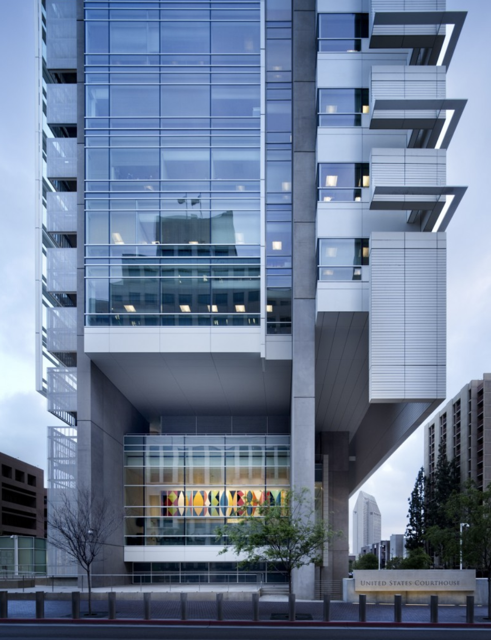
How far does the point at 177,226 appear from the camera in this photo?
34.2 m

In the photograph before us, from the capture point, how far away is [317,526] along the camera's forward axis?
86.0ft

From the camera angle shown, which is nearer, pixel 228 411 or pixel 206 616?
pixel 206 616

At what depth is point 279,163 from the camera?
116 feet

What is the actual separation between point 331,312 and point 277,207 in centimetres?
716

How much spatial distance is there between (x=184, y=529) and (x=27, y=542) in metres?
10.1

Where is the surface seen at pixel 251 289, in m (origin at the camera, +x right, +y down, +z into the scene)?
(0.29, -1.49, 34.16)

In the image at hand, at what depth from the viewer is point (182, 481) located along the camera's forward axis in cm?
4091

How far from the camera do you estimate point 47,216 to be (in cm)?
3619

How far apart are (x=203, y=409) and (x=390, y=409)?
12.1 meters

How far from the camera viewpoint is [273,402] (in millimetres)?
43875

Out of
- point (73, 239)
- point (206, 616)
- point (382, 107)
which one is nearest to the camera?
point (206, 616)

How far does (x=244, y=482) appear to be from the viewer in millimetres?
41188

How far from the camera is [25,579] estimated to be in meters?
33.3

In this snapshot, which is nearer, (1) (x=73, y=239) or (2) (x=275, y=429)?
(1) (x=73, y=239)

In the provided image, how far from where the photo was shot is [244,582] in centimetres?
4012

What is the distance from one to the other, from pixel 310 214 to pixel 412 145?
562 centimetres

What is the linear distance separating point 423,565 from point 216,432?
18.2 m

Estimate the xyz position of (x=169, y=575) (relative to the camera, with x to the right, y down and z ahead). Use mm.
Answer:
(-4309, 14415, 39250)

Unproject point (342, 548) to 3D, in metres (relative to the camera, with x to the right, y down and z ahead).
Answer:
(7.26, 17.03, 51.72)

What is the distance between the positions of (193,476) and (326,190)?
19.0m

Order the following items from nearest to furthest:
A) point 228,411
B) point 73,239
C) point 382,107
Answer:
point 382,107, point 73,239, point 228,411
